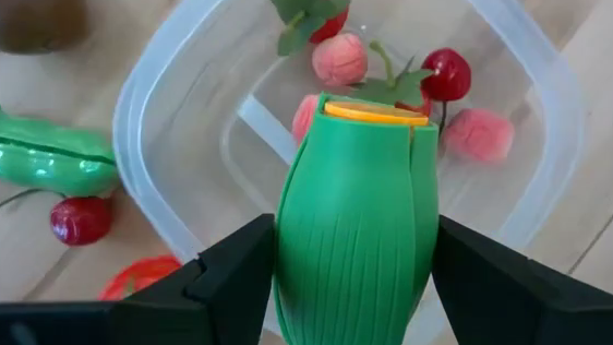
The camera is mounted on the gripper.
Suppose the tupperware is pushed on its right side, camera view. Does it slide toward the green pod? Yes.
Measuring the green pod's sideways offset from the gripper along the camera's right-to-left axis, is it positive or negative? Positive.
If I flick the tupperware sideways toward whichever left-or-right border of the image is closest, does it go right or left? Left.
